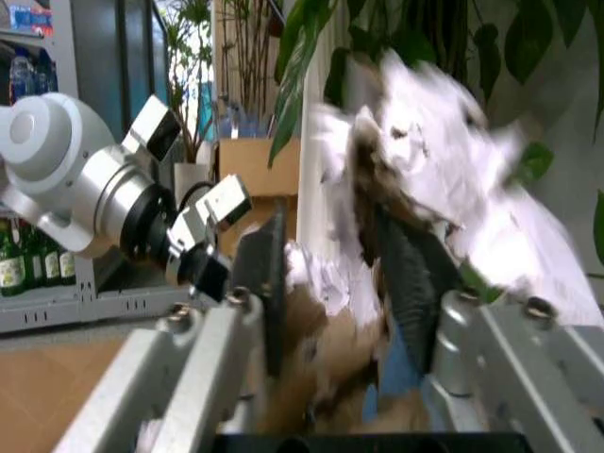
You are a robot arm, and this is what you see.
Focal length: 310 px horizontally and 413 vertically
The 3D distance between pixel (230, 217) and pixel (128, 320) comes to ninety-three centimetres.
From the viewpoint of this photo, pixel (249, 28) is one hundred forty-four centimetres away.
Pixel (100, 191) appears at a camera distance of thirty-one centimetres.
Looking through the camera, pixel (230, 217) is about thirty-two centimetres away.
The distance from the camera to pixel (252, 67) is one hundred forty-four centimetres.
